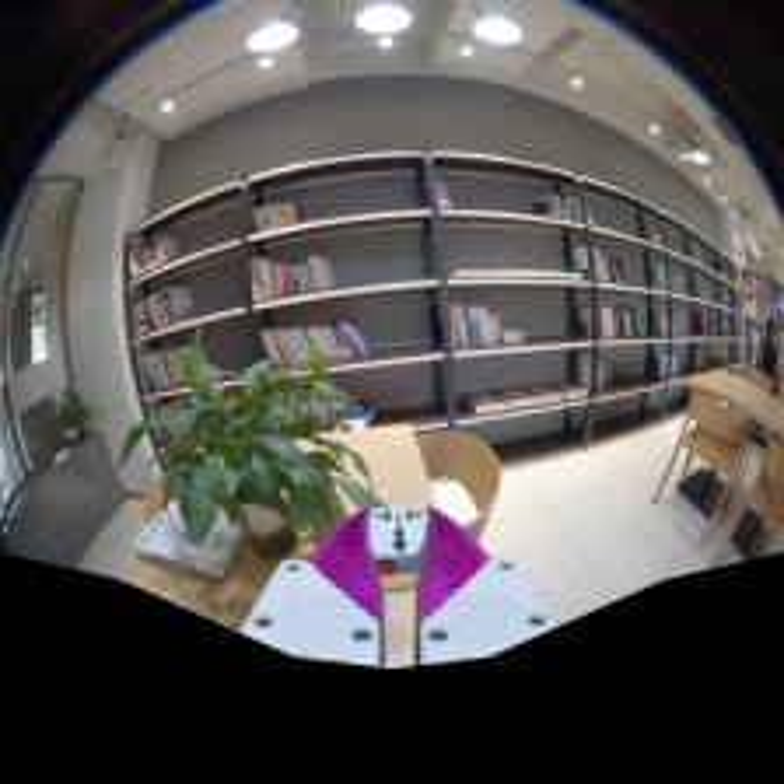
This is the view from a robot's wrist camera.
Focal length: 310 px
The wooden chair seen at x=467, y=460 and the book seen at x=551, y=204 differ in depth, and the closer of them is the wooden chair.
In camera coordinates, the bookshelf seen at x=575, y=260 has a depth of 1.743 m.
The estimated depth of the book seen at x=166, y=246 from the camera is 1.492 m.
